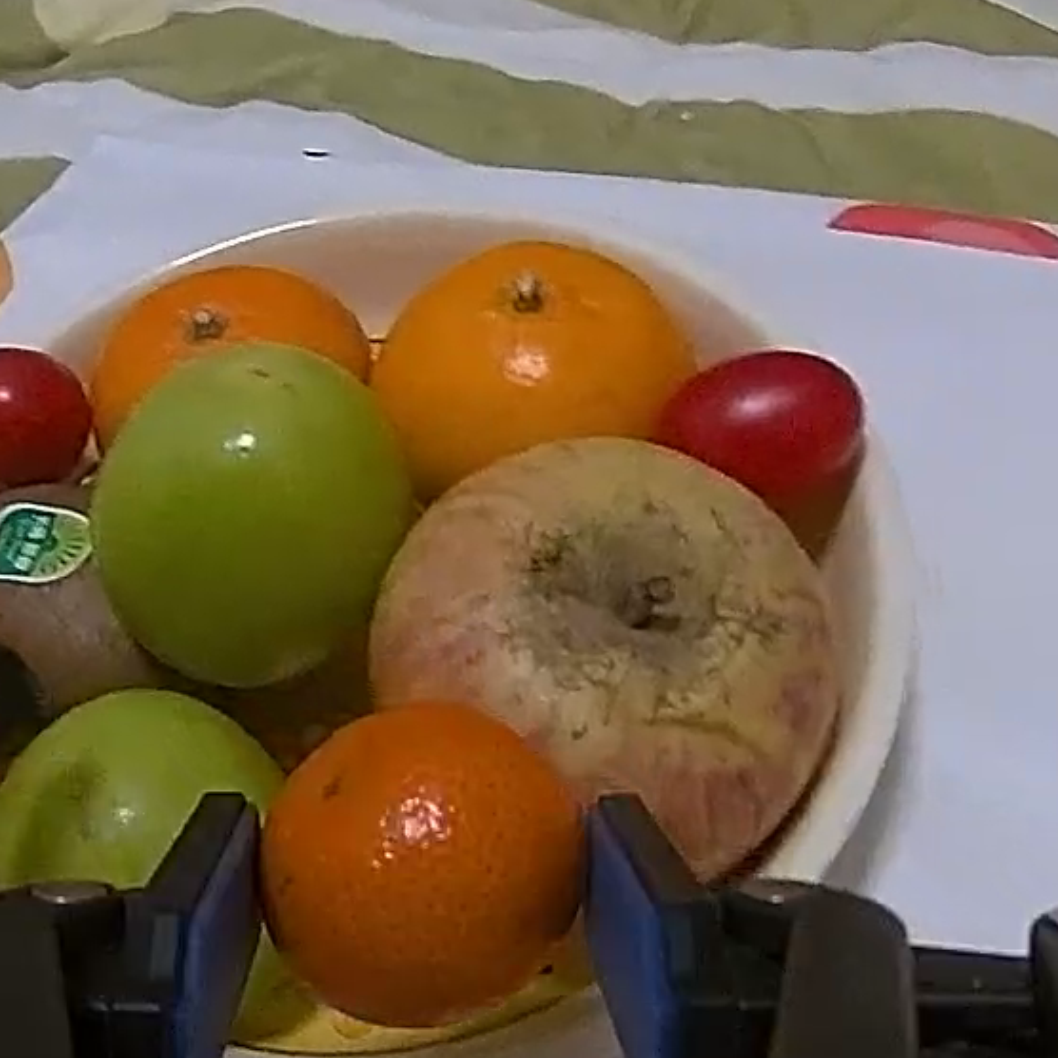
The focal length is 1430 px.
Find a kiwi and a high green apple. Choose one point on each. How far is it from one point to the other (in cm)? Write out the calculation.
Kiwi: at (27, 588), depth ≈ 24.4 cm
High green apple: at (250, 512), depth ≈ 21.8 cm
Offset across the image ≈ 4.5 cm
Depth offset = 24.4 - 21.8 = 2.6 cm
Total distance = √(offset across the image² + depth offset²) = √(4.5² + 2.6²) = 5.2 cm
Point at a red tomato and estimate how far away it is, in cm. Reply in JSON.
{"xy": [12, 417], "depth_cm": 26.8}
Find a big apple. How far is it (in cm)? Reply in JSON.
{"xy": [607, 636], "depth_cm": 19.2}
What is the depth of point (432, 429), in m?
0.254
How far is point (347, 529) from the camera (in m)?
0.220
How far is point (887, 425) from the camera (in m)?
0.290
